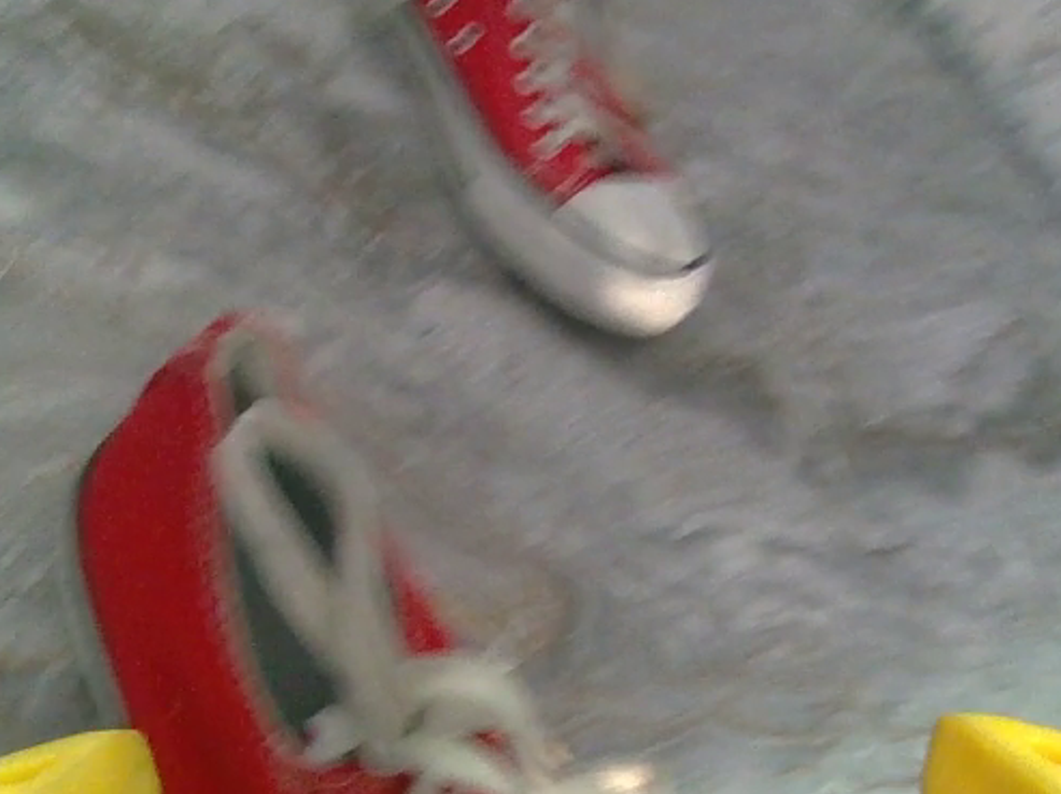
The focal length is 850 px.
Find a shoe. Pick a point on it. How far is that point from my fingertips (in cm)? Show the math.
Where the fingertips would meet: at (532, 768), depth ≈ 9.3 cm
Shoe: at (564, 181), depth ≈ 30.3 cm
Forward = object depth - fingertip depth = 30.3 - 9.3 = 21.0 cm
Right of the fingertips ≈ 1.5 cm
Down from the fingertips ≈ -13.2 cm
Distance = √(forward² + right² + down²) = √(21.0² + 1.5² + (-13.2)²) = 24.8 cm
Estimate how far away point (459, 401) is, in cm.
28.6
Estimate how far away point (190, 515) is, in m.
0.16
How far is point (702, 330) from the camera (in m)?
0.36
